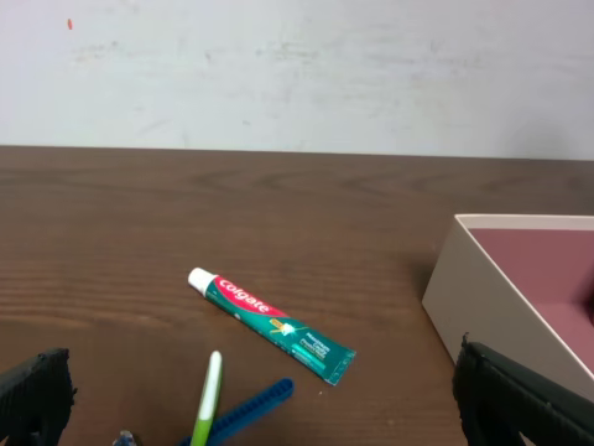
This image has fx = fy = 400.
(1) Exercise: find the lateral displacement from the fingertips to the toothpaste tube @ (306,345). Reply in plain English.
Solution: With respect to the gripper tips, the lateral displacement of the toothpaste tube is 3.7 cm right.
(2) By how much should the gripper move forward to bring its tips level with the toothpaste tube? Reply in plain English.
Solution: Projected onto the approach axis, the distance from the fingertips to the toothpaste tube comes to 15.1 cm.
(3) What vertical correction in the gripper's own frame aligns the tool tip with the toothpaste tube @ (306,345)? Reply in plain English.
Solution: For the arm to point straight at the toothpaste tube @ (306,345), its up/down shift in the gripper's frame is 13.3 cm down.
